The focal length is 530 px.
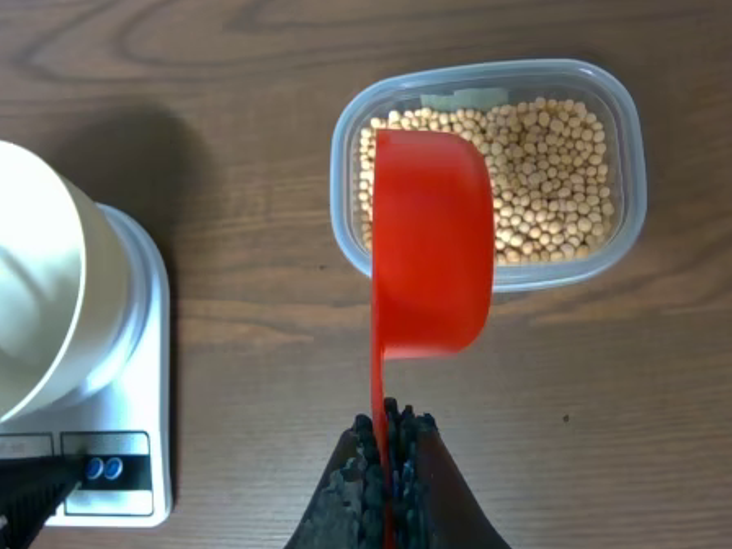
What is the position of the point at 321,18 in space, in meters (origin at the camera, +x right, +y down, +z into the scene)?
(-0.033, -0.188, 0.391)

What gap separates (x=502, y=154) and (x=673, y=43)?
15.3 cm

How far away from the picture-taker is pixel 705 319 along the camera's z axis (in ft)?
1.003

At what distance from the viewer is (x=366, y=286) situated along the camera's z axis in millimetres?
351

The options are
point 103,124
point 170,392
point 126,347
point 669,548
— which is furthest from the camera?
point 103,124

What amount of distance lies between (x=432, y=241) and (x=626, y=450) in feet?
0.878

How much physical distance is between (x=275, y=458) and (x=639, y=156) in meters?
0.277

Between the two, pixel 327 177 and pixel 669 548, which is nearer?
pixel 669 548

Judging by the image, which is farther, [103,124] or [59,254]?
[103,124]

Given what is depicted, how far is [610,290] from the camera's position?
319mm

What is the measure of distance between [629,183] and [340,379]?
204mm

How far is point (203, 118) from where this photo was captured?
39.7 centimetres

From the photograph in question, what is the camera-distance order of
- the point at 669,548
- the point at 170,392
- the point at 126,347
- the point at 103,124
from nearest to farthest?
the point at 669,548 < the point at 126,347 < the point at 170,392 < the point at 103,124

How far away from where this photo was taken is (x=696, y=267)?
311 mm

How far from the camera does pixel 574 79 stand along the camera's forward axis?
0.903 ft

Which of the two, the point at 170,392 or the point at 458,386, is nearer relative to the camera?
the point at 458,386

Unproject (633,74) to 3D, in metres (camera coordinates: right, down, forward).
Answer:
(0.173, -0.129, 0.338)

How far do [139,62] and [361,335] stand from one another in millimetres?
280

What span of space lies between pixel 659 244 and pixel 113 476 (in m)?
0.377

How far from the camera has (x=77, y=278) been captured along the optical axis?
35.8 centimetres

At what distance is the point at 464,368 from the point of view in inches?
12.98

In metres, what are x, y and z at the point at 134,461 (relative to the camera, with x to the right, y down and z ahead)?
(-0.150, 0.122, 0.345)

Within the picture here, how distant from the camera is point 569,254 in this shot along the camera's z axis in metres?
0.270
